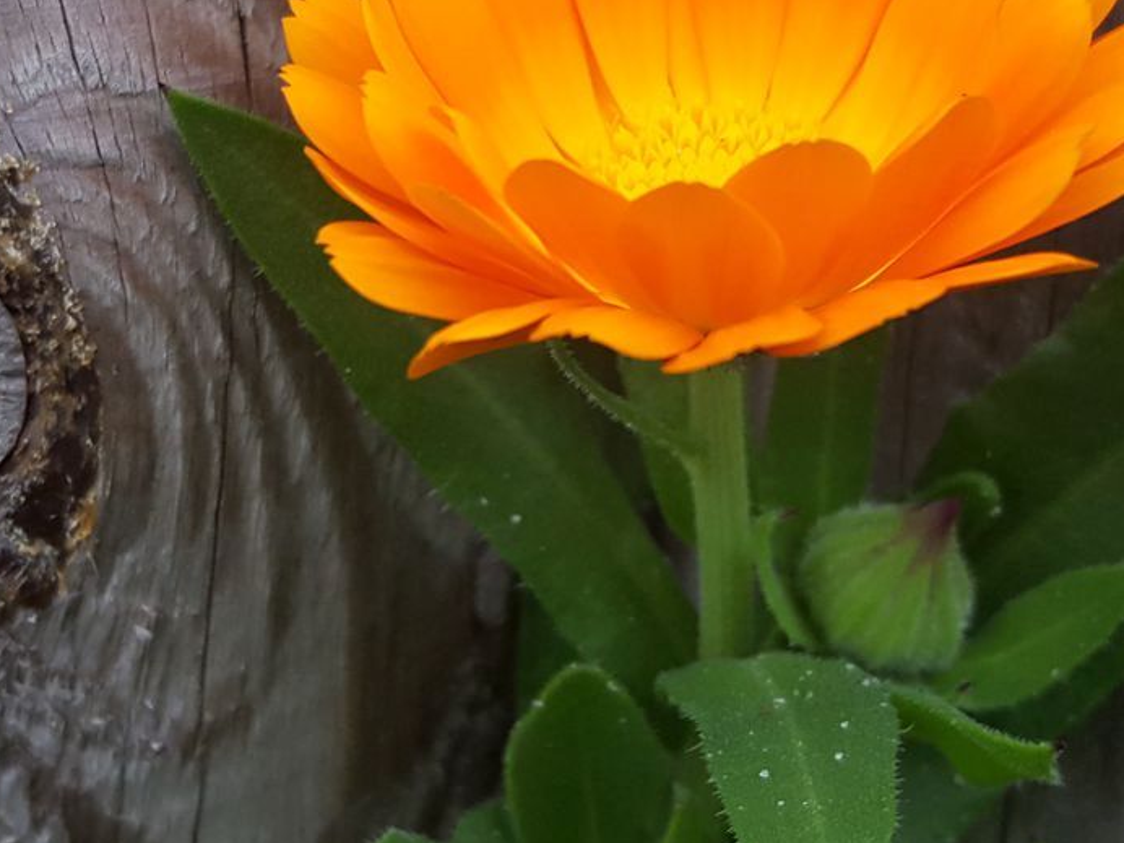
camera range to the spot at (192, 449) (centimetres) = 15.6
depth of the green flower stem at (723, 510) (centimetres) = 15.4
camera depth of the spot at (190, 631) (centimetres) = 15.9
camera depth of the spot at (51, 259) (centimetres) = 14.7
the spot at (827, 23) distance from lens (centimetres) = 14.9
true distance the green flower stem at (723, 510) to the spot at (827, 23) (centimetres) = 3.4
dist the spot at (192, 449) to the spot at (51, 259) (centimetres) = 1.8
